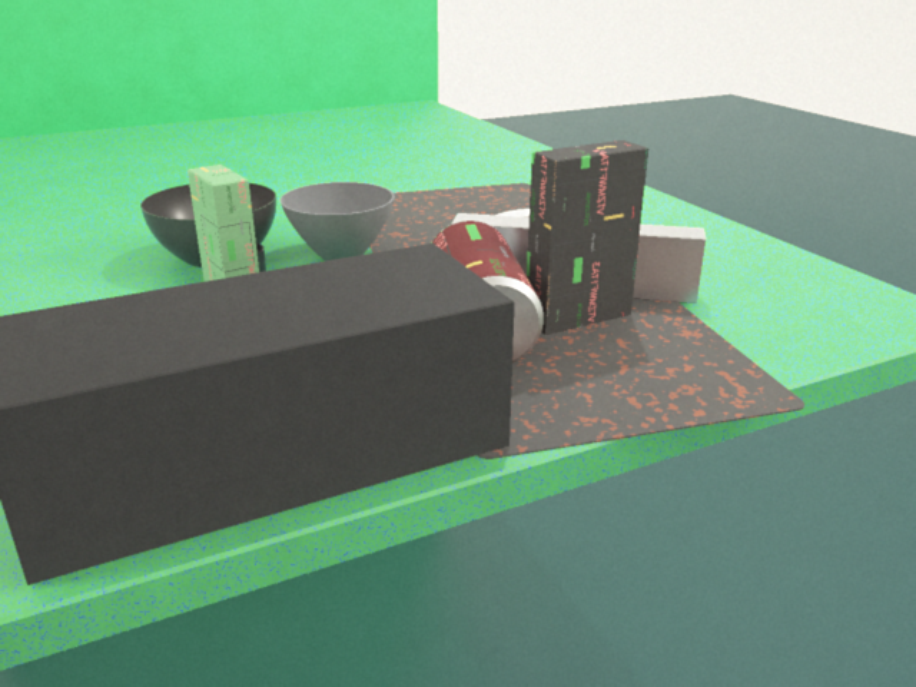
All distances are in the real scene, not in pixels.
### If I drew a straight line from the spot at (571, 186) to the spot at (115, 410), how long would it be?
0.327 meters

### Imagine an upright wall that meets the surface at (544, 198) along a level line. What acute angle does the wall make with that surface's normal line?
90°

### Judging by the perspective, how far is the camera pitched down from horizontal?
27°

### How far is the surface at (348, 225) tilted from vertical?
21°

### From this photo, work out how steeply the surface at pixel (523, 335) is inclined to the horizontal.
90°

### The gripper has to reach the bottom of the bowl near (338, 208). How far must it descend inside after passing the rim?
0.051 meters

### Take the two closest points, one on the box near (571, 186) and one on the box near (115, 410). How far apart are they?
0.095 meters

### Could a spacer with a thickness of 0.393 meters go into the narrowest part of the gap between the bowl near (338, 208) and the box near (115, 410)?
no

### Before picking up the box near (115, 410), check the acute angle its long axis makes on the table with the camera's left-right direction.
27°

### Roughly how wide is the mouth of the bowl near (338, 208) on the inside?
0.095 meters

